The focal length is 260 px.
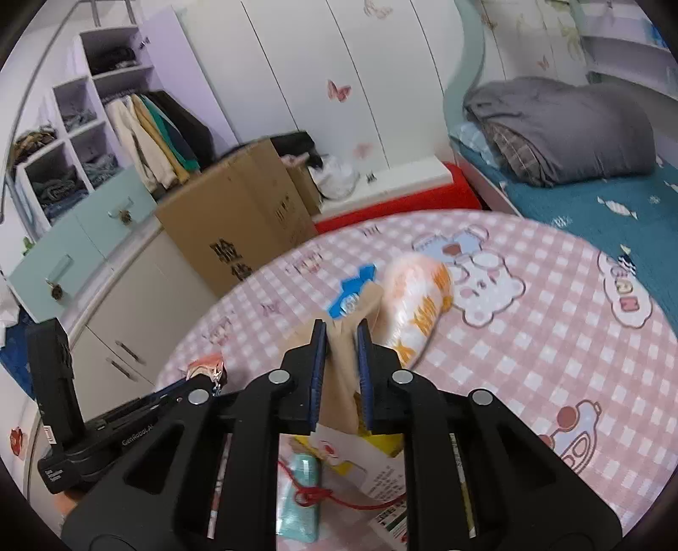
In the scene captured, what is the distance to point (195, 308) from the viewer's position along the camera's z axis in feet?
3.129

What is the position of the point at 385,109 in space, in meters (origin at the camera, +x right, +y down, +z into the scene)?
(0.229, -0.775, 1.166)

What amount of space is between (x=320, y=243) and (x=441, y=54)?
50.06 inches

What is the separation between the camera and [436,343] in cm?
18.4

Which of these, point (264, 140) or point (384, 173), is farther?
point (384, 173)

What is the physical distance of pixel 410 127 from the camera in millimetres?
1217

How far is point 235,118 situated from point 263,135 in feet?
0.647

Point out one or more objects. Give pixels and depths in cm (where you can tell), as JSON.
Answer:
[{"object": "orange-printed clear bag", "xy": [418, 297]}, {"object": "tan paper bag", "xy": [341, 373], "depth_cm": 10.2}, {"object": "teal packet", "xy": [300, 523]}]

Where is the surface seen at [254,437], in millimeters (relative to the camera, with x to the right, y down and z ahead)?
(-21, 43, 51)

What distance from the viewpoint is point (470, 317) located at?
188 mm

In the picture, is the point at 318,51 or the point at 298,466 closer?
the point at 298,466

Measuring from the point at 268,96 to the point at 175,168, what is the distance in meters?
0.613

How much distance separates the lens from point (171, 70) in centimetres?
92.8

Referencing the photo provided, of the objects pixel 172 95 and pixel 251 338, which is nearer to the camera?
pixel 251 338

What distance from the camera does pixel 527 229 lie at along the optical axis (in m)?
0.227

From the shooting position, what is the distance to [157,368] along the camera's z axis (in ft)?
2.266

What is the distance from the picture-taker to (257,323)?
11.06 inches
